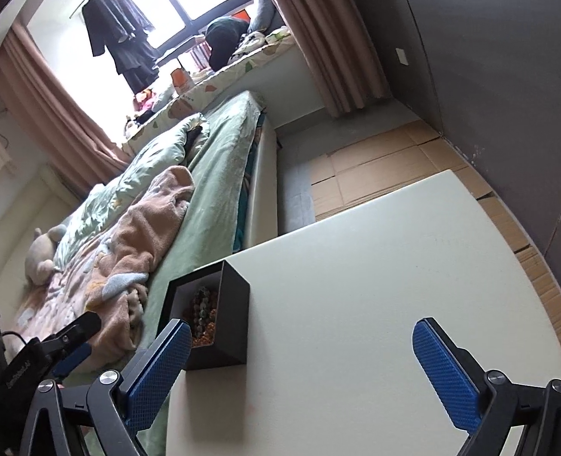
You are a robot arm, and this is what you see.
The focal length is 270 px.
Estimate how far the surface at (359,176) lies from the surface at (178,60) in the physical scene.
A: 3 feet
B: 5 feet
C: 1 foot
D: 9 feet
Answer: B
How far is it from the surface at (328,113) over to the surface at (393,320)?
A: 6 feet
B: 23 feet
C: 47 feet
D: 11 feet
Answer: A
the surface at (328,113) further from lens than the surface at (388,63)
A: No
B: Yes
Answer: B
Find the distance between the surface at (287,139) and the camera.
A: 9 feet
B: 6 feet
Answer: B
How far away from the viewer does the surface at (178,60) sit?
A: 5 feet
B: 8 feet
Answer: A
